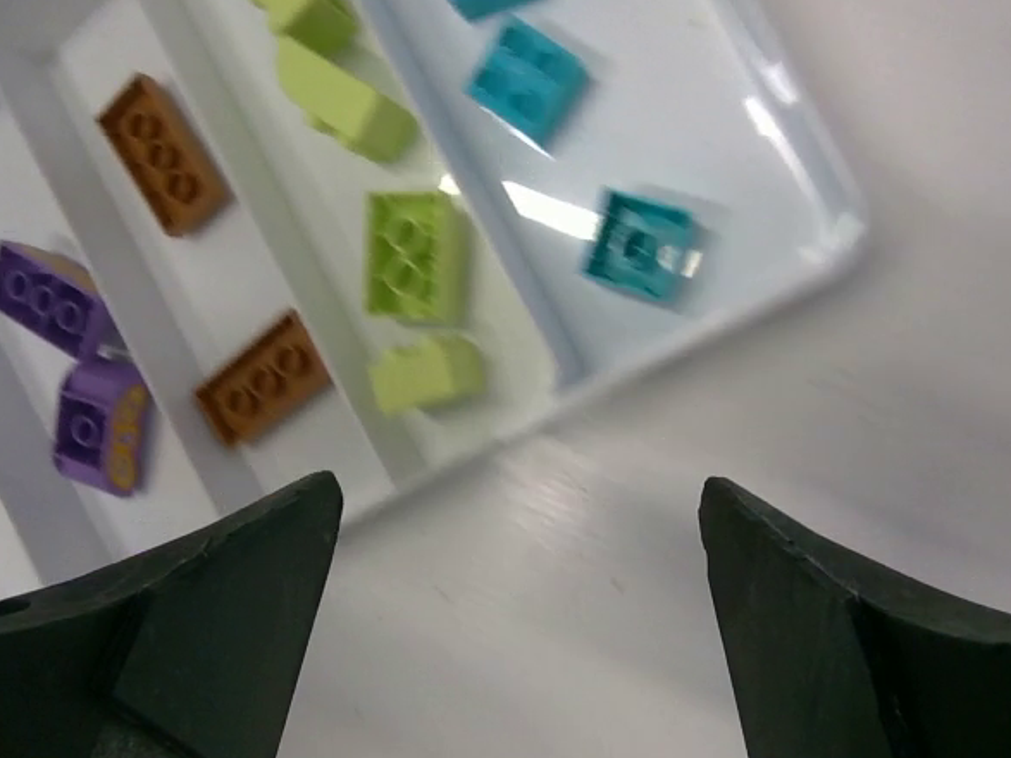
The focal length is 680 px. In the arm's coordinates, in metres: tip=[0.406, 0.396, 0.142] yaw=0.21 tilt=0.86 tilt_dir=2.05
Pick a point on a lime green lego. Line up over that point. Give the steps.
Lime green lego: at (345, 109)
Where the gripper would land: (621, 440)
Gap right in the image ≈ -0.092 m
Gap up in the image ≈ 0.120 m
Image right, in the arm's axes = (cos(yaw), sin(yaw)) = (cos(0.21), sin(0.21)) = (0.978, 0.208)
Image up, in the arm's axes = (-sin(yaw), cos(yaw)) = (-0.208, 0.978)
Move = gap right × image right + gap up × image up = -0.092 × (0.978, 0.208) + 0.120 × (-0.208, 0.978) = (-0.115, 0.098) m
Goal = tip + move = (0.406, 0.396) + (-0.115, 0.098) = (0.291, 0.494) m
Length of the move = √((-0.115)² + 0.098²) = 0.151 m
Lined up before the move (within 0.02 m)? 0.151 ≥ 0.02, so no
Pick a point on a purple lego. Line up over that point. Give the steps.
Purple lego: at (104, 393)
Where the gripper would land: (621, 440)
Gap right in the image ≈ -0.228 m
Gap up in the image ≈ 0.016 m
Image right, in the arm's axes = (cos(yaw), sin(yaw)) = (cos(0.21), sin(0.21)) = (0.978, 0.208)
Image up, in the arm's axes = (-sin(yaw), cos(yaw)) = (-0.208, 0.978)
Move = gap right × image right + gap up × image up = -0.228 × (0.978, 0.208) + 0.016 × (-0.208, 0.978) = (-0.226, -0.032) m
Goal = tip + move = (0.406, 0.396) + (-0.226, -0.032) = (0.180, 0.364) m
Length of the move = √((-0.226)² + (-0.032)²) = 0.228 m
Lined up before the move (within 0.02 m)? 0.228 ≥ 0.02, so no
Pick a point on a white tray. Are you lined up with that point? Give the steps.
White tray: at (188, 300)
Where the gripper would land: (621, 440)
Gap right in the image ≈ -0.196 m
Gap up in the image ≈ 0.058 m
Image right, in the arm's axes = (cos(yaw), sin(yaw)) = (cos(0.21), sin(0.21)) = (0.978, 0.208)
Image up, in the arm's axes = (-sin(yaw), cos(yaw)) = (-0.208, 0.978)
Move = gap right × image right + gap up × image up = -0.196 × (0.978, 0.208) + 0.058 × (-0.208, 0.978) = (-0.204, 0.016) m
Goal = tip + move = (0.406, 0.396) + (-0.204, 0.016) = (0.202, 0.412) m
Length of the move = √((-0.204)² + 0.016²) = 0.205 m
Lined up (within 0.02 m)? 0.205 ≥ 0.02, so no
